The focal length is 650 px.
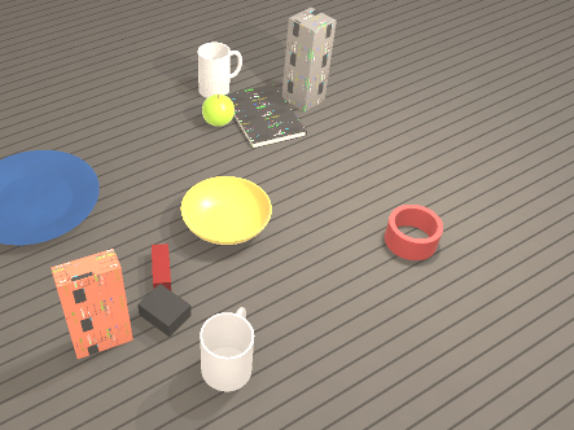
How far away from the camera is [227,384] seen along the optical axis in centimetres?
98.3

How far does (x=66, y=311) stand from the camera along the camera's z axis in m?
0.917

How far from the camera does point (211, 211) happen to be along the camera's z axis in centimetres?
125.1

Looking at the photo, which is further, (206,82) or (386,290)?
(206,82)

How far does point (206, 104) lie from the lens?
1399mm

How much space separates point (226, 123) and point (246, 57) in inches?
11.49

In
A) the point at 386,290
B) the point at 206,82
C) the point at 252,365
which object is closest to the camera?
the point at 252,365

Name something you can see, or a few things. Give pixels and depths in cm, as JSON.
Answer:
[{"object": "block", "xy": [161, 266], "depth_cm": 112.4}, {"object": "box", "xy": [93, 302], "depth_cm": 93.2}]

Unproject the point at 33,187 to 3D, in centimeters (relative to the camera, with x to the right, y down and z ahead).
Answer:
(-51.1, -5.6, 125.9)

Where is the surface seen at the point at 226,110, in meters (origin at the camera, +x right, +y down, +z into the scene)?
(-0.132, -0.226, 1.395)

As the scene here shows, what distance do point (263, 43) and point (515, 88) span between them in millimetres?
618

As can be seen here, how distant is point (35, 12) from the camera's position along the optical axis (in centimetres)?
172.5

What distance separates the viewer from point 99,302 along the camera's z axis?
937 mm

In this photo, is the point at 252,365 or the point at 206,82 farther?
the point at 206,82

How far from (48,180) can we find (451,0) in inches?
49.12

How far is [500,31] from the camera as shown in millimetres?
1788

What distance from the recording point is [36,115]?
4.655 ft

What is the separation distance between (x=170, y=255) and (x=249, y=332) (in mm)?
267
